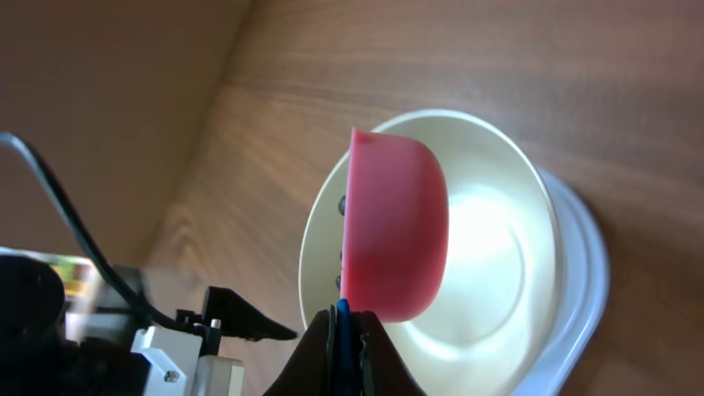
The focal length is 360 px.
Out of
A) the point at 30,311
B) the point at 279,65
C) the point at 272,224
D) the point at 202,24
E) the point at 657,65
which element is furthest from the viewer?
the point at 202,24

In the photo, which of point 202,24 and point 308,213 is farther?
point 202,24

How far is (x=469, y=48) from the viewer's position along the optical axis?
32.1 centimetres

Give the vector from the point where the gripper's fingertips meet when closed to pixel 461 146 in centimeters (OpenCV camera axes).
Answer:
(6.9, -6.5, 12.1)

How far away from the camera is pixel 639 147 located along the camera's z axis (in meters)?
0.212

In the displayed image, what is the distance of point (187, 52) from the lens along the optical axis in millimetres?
760

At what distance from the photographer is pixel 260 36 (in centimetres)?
70.2

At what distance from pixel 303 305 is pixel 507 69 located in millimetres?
243

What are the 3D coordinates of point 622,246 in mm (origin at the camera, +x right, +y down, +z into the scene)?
(160, 29, 206)

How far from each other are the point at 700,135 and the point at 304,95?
42.9cm

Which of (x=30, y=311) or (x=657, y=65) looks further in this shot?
(x=657, y=65)

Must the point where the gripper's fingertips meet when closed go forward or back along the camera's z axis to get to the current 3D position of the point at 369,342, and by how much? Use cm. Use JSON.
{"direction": "back", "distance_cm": 2.2}

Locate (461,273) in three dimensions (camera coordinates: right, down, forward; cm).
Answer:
(8.2, 5.5, 25.7)

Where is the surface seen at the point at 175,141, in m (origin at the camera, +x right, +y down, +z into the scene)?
(-0.395, -0.128, 0.812)

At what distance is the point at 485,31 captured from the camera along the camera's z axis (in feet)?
1.027

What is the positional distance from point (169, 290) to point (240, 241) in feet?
0.939

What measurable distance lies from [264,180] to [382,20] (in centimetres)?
27.6

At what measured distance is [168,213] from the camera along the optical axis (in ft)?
2.785

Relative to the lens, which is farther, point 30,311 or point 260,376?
point 260,376

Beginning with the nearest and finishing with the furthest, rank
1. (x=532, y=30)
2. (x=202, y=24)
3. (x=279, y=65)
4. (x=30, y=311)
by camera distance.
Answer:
(x=30, y=311) < (x=532, y=30) < (x=279, y=65) < (x=202, y=24)

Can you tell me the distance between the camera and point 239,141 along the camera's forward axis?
64.7cm

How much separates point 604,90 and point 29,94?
867 mm

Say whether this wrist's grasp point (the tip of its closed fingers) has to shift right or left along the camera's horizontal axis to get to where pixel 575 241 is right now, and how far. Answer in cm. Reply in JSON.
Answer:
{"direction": "right", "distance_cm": 12.4}

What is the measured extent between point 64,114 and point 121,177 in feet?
0.523

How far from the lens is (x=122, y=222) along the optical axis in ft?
2.700

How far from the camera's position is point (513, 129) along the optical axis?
273 millimetres

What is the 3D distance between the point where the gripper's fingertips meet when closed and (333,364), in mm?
18
